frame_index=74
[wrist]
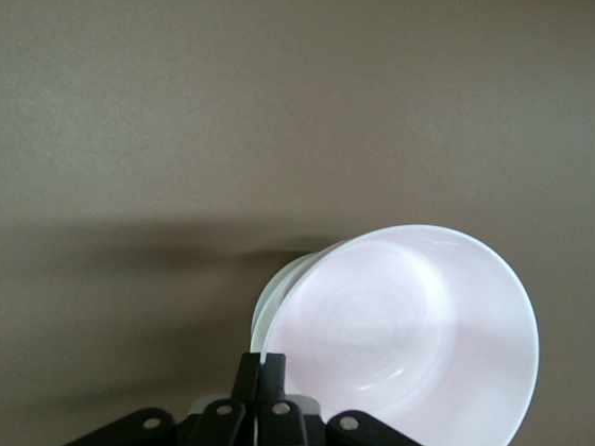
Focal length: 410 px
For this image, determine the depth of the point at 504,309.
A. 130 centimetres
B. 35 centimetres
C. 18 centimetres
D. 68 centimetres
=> C. 18 centimetres
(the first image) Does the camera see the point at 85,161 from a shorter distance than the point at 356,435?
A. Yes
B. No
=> B. No
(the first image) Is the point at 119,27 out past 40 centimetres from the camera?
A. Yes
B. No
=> B. No
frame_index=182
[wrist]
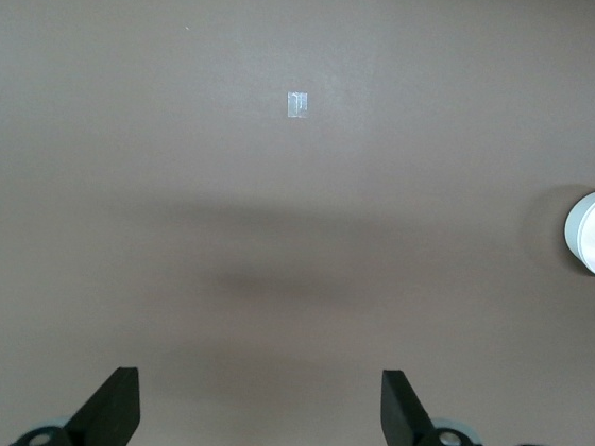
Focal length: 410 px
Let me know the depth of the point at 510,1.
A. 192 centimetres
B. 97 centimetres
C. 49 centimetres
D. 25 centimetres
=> C. 49 centimetres
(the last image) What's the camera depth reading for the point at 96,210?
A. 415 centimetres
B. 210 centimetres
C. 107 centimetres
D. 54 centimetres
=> D. 54 centimetres
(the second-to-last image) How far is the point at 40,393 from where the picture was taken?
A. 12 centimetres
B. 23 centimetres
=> B. 23 centimetres
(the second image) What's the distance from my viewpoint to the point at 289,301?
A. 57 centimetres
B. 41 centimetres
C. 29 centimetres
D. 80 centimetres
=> A. 57 centimetres
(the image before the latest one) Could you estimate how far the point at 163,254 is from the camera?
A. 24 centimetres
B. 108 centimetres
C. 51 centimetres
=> A. 24 centimetres
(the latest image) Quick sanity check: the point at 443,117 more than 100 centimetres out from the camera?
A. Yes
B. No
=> B. No
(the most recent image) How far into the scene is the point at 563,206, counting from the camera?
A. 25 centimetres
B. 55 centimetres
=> B. 55 centimetres
